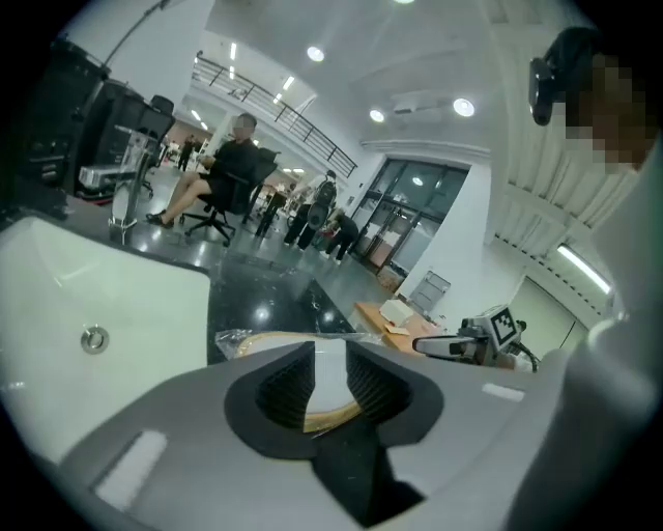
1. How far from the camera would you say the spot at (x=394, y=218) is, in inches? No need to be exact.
200 inches
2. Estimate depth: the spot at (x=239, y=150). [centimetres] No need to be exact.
112 centimetres
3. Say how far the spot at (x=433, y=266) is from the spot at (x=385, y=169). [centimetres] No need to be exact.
463 centimetres
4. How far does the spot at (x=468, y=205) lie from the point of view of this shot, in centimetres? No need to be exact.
313 centimetres
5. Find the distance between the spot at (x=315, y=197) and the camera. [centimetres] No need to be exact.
225 centimetres
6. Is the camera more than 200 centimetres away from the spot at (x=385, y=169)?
yes
